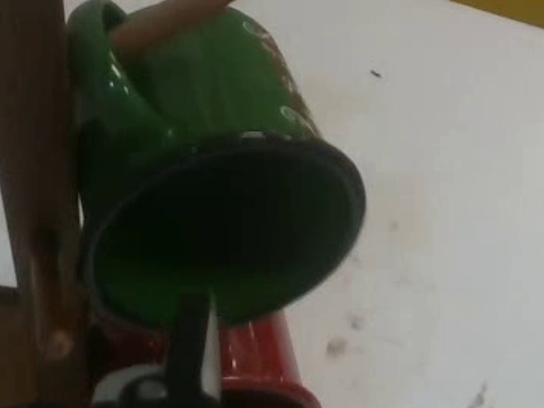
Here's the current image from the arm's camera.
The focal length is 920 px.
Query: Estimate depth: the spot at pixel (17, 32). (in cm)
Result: 22.9 centimeters
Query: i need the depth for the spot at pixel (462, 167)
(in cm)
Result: 60.0 centimeters
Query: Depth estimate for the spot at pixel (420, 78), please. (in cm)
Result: 64.1 centimeters
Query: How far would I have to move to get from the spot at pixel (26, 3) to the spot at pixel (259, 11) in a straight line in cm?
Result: 45.3 centimeters
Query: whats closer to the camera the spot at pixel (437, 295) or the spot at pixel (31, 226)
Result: the spot at pixel (31, 226)
